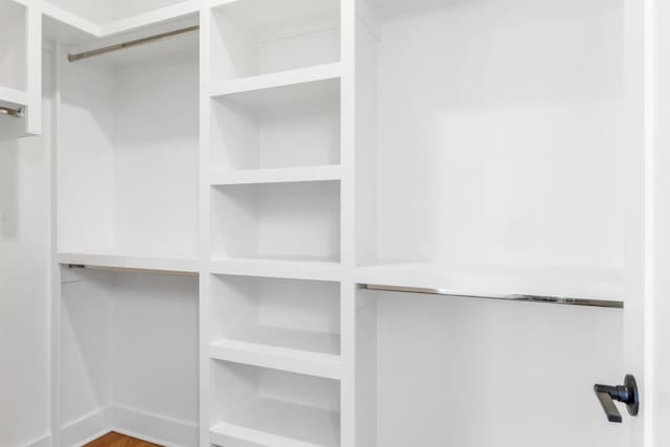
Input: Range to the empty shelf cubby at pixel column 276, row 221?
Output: 78.6 in from the camera.
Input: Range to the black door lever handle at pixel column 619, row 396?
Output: 35.6 in from the camera.
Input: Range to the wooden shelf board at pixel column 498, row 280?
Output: 53.0 in from the camera.
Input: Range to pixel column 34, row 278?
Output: 81.1 in from the camera.
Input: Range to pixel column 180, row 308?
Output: 87.3 in from the camera.
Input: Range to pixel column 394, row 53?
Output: 69.9 in from the camera.
